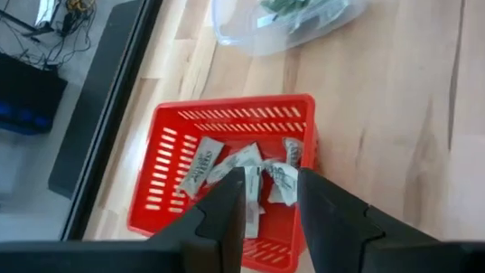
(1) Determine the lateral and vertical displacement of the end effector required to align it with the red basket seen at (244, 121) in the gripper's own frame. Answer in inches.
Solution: left: 0.5 / down: 0.9
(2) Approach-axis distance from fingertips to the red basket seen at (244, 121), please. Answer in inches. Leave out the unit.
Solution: 5.4
